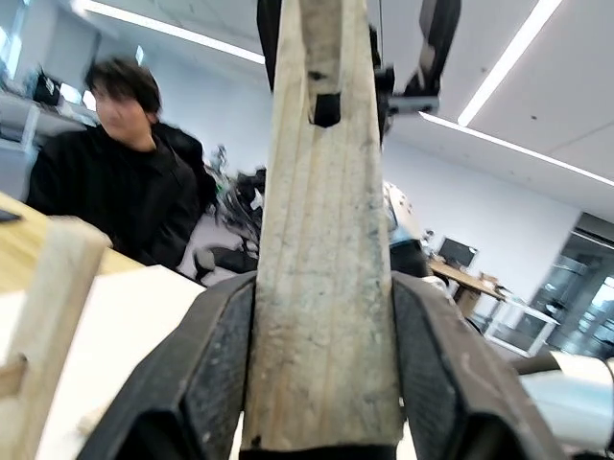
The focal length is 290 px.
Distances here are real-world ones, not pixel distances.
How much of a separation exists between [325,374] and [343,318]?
0.016 meters

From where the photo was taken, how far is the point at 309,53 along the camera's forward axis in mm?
108

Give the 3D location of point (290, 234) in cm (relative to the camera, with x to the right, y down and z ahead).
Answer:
(-0.8, -0.6, 9.4)

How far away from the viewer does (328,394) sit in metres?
0.077

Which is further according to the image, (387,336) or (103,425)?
(387,336)

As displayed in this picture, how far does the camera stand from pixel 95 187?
90.6 centimetres

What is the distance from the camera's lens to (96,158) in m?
0.910

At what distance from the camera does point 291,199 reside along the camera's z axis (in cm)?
9.8

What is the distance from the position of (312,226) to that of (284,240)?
10 millimetres

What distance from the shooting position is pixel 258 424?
0.247 ft

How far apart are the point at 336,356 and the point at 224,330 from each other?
3.2 cm

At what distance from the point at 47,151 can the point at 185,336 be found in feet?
3.901

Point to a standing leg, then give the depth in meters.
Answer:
[320, 193], 0.098 meters

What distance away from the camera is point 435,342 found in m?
0.061

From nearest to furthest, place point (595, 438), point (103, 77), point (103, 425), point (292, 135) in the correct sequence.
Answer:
point (103, 425), point (292, 135), point (595, 438), point (103, 77)

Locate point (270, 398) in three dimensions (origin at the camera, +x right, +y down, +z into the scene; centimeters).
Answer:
(-1.2, 3.9, 7.7)

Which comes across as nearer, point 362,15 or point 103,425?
point 103,425

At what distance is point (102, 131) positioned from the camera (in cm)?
92.5
